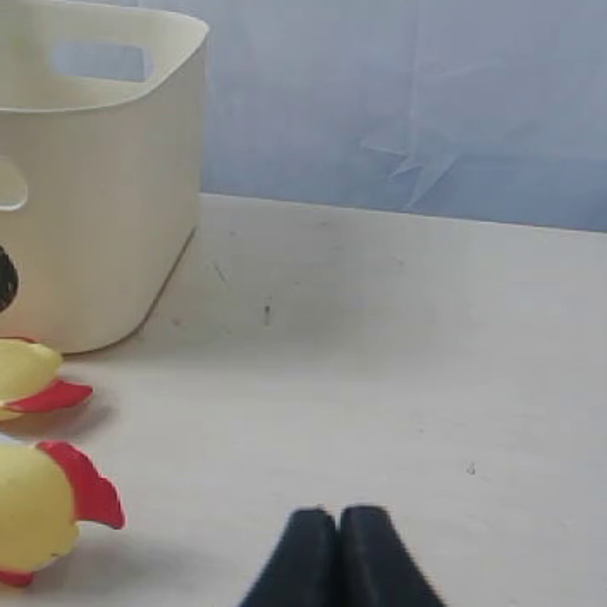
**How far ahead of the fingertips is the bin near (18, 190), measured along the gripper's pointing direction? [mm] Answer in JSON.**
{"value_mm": 321}

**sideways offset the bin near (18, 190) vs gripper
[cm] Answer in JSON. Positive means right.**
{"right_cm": -15.3}

